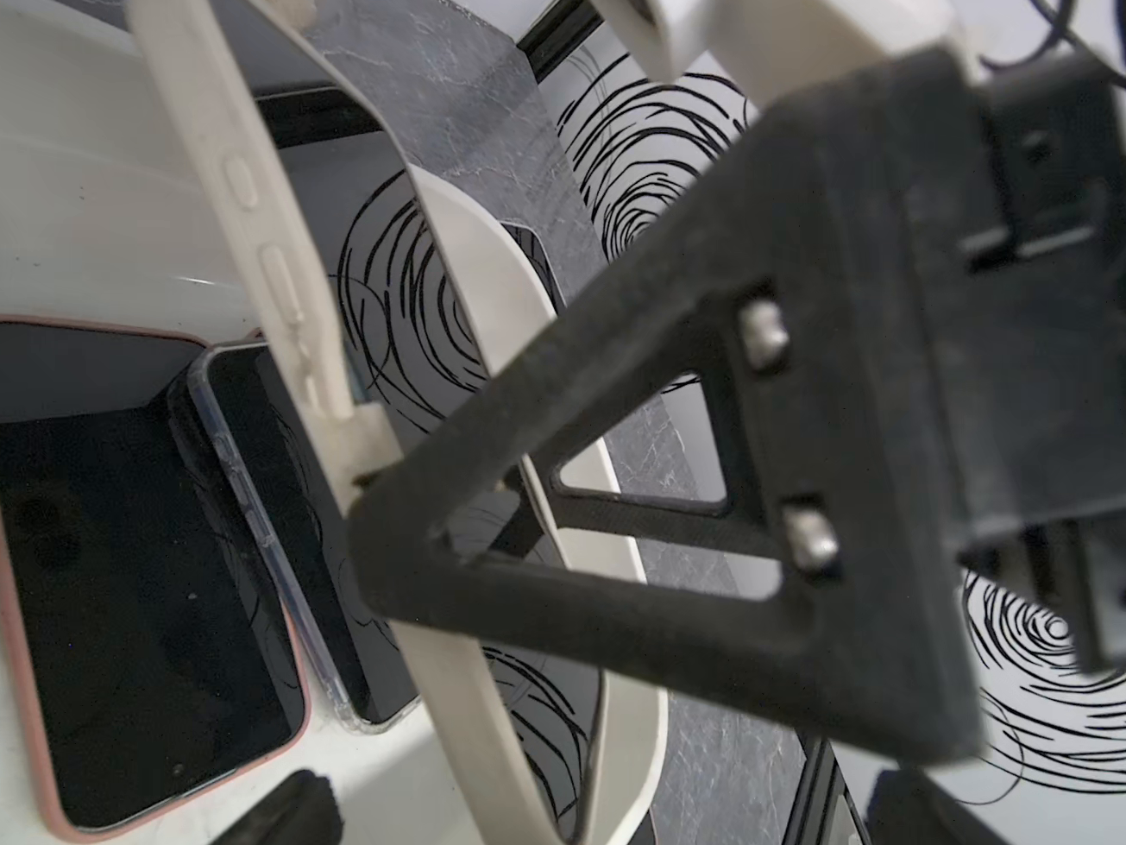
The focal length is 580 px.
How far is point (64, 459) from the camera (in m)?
0.178
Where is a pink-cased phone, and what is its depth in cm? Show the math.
Location: (135, 567)
Endpoints: (79, 325), (185, 800)
Size in the image = sqrt((185 - 79)**2 + (800 - 325)**2) = 487 px
Physical size ~ 14.8 cm
Distance from the camera = focal length * physical size / size in the image = 580 * 14.8 / 487 = 17.6 cm
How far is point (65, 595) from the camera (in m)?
0.169
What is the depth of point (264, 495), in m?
0.214
